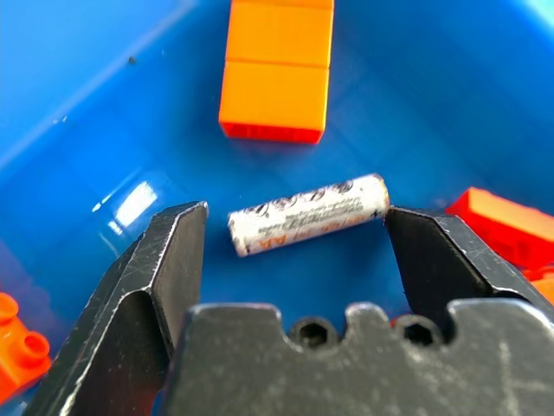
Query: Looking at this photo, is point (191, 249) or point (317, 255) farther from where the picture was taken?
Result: Point (317, 255).
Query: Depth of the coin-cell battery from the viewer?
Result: Not found.
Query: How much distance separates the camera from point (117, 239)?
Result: 114 mm.
